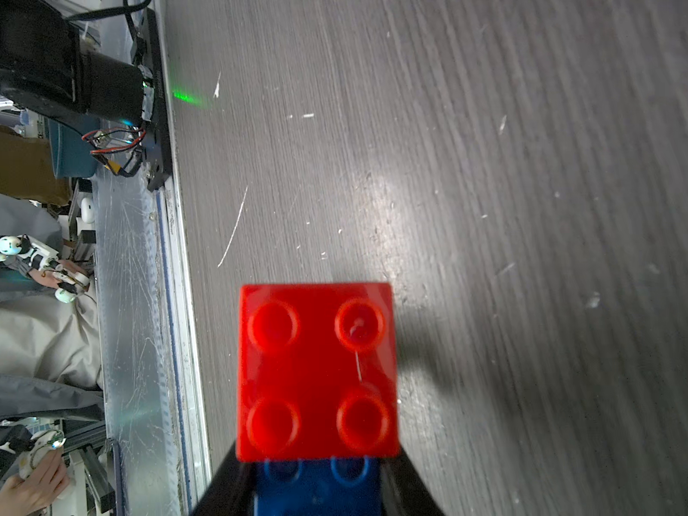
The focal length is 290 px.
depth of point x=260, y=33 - 199 mm.
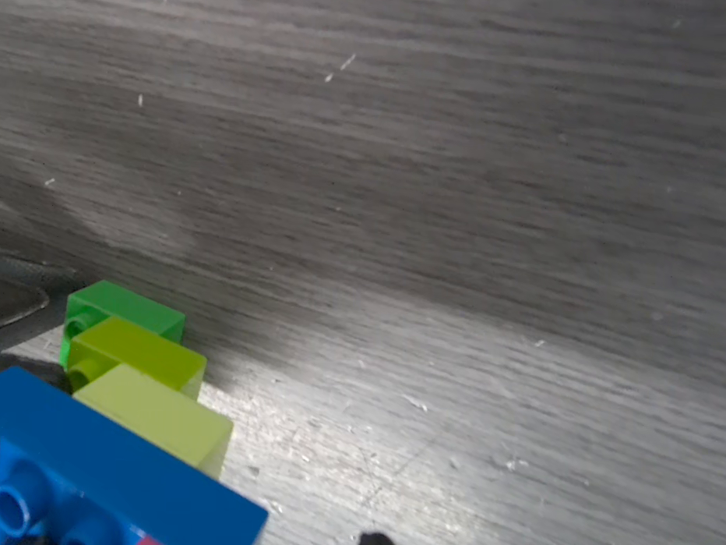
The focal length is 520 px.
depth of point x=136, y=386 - 115 mm.
